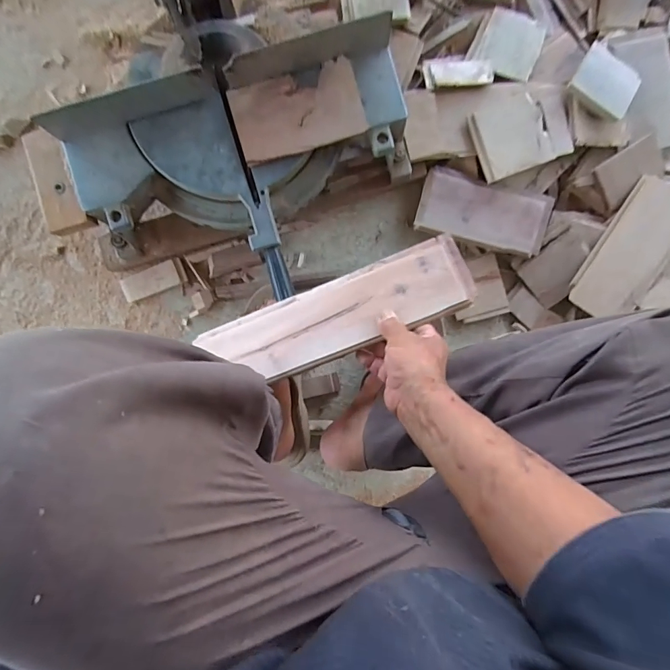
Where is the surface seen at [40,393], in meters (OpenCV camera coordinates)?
(-0.114, 0.023, 0.156)

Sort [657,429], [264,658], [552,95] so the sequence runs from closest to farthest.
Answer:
[264,658] → [657,429] → [552,95]

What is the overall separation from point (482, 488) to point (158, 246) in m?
0.55

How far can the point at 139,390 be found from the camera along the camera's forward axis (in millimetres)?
179

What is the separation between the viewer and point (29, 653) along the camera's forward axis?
6.43 inches

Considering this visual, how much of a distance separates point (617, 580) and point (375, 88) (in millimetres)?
557

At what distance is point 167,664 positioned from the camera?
0.20 metres

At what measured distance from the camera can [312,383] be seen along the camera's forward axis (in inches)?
24.88

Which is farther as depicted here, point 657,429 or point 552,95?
point 552,95

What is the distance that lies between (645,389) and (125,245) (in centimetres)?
64.2

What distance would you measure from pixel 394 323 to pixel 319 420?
0.25 meters

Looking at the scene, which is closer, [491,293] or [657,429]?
[657,429]

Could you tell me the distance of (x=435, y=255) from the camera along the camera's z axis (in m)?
0.50

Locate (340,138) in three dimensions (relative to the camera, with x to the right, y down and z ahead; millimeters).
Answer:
(7, -256, 525)

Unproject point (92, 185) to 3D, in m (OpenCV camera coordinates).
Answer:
(-0.317, -0.195, 0.526)

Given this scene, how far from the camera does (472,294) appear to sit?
18.80 inches

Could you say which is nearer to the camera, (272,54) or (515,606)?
(515,606)

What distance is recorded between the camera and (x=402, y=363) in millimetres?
406

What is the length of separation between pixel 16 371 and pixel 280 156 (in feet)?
1.46

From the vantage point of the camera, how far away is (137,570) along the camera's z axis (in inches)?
6.56

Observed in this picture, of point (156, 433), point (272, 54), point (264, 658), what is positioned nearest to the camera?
point (156, 433)

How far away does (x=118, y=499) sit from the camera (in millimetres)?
162

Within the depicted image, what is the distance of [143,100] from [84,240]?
25.7 cm
